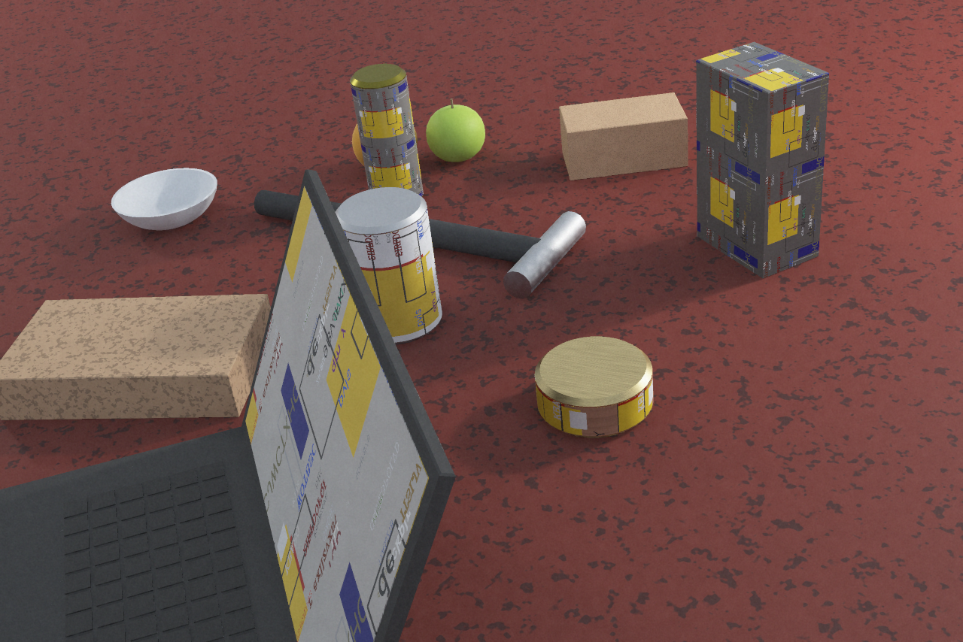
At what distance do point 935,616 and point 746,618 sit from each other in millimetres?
106

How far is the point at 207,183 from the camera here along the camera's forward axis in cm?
122.8

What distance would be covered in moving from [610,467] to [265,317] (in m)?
0.326

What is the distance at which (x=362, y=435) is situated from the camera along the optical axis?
63.2cm

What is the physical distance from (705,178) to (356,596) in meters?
0.560

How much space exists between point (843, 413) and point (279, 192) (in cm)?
63.8

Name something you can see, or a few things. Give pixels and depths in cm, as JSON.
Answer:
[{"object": "bowl", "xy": [165, 198], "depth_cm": 124.1}]

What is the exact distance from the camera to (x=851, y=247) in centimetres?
103.8

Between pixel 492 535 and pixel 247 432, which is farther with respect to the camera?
pixel 247 432

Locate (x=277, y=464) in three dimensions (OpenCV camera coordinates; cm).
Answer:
(-13.2, 9.3, 78.4)

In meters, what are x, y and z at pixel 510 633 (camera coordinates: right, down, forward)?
(0.017, 0.185, 0.715)

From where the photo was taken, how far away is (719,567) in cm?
74.2

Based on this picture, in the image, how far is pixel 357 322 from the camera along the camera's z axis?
0.662 meters

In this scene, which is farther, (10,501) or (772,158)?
(772,158)

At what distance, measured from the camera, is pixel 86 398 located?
92.8 cm

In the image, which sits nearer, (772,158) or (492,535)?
(492,535)

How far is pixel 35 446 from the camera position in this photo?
36.17 inches

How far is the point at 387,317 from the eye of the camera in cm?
96.5
